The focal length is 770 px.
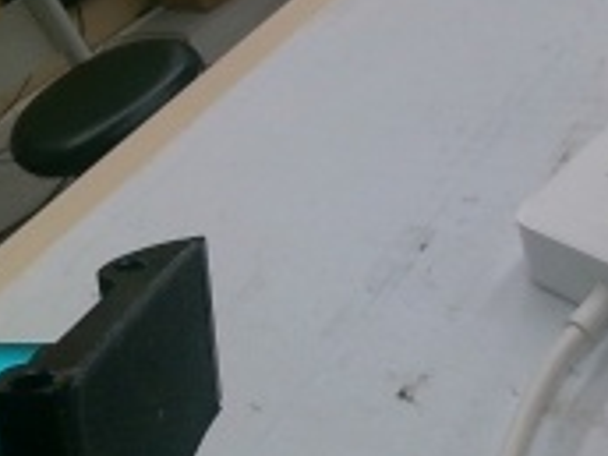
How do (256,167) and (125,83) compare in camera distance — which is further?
(125,83)

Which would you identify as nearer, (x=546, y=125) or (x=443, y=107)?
(x=546, y=125)

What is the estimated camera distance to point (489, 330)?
0.883 ft

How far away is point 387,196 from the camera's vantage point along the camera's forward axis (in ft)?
1.16

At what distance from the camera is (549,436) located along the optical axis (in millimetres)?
228

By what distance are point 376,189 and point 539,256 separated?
11.4 cm

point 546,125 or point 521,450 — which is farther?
point 546,125

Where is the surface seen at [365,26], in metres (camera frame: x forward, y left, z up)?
(0.500, -0.042, 0.129)

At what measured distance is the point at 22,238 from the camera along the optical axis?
46.6 centimetres

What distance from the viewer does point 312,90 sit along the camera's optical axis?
0.46 metres

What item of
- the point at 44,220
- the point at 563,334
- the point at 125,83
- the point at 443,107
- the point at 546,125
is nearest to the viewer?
the point at 563,334

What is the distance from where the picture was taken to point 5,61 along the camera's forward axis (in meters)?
1.89

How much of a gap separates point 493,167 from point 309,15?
25.6 centimetres

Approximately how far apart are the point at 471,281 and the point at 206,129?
0.23 m

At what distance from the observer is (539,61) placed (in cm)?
39.3

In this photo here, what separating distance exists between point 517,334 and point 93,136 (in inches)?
37.64

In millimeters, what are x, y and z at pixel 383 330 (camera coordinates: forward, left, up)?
(290, -31, -39)

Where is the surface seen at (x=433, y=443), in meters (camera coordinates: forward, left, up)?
(0.243, -0.042, -0.070)

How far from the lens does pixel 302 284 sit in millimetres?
329

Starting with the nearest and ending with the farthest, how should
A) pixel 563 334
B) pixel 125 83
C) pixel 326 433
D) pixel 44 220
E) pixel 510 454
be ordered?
pixel 510 454 → pixel 563 334 → pixel 326 433 → pixel 44 220 → pixel 125 83

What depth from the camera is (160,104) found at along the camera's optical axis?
116.1cm

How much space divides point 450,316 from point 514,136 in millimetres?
111
